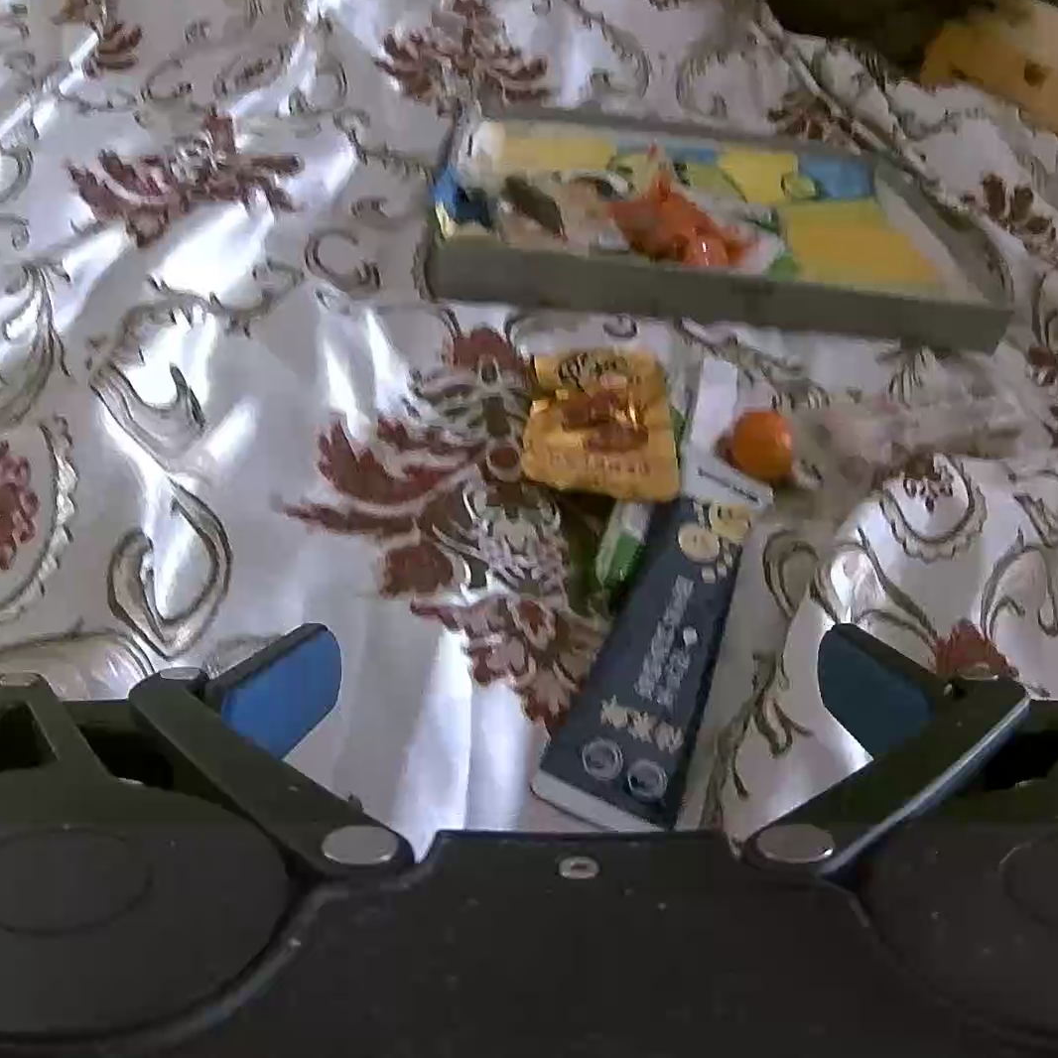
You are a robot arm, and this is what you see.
Width-wise, the small orange located at [760, 437] comes in at 28 mm.
A grasp on the beige cracker packet located at [600, 433] requires a jaw opening of about 61 mm.
In camera coordinates, the small orange located at [760, 437] has a depth of 318 mm.
